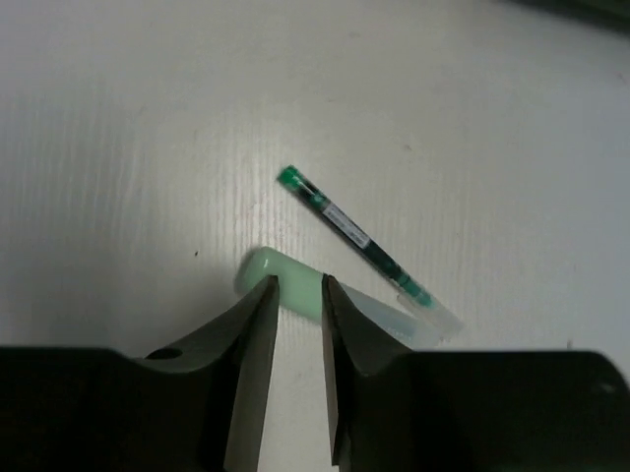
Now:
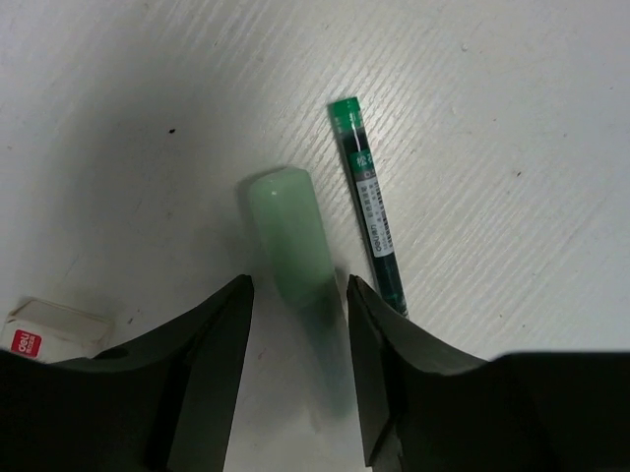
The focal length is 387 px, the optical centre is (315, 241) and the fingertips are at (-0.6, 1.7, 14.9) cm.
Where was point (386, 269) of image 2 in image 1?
[373, 252]
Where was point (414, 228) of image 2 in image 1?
[372, 216]
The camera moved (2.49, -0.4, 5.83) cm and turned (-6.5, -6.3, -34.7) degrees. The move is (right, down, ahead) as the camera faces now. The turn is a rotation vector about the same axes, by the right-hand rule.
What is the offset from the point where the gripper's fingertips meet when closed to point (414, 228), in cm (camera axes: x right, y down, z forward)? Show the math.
Match in image 1: (372, 216)
Lens distortion: small
Without the rotation = (372, 216) rotated by (6.5, 6.3, 34.7) degrees = (432, 224)
Disparity in x = 432 − 414 = 18 px
Pixels from centre = 432 − 315 = 117 px
Depth = (focal length × move right − pixels from centre × move ahead) / disparity = (387 × 2.49 − 117 × 5.83) / 18 = (963.63 − 682.11) / 18 = 281.52 / 18 = 15.6 cm
Right of the camera = (x − centre x) × depth / focal length = (414 − 315) × 15.6 / 387 = 4.0 cm
Down from the camera = (y − centre y) × depth / focal length = (228 − 241) × 15.6 / 387 = -0.5 cm
Offset = (right, down, depth) − fingertips = (4.0, -0.5, 15.6) − (-0.6, 1.7, 14.9) = (4.6, -2.2, 0.7) cm
Between the fingers? no
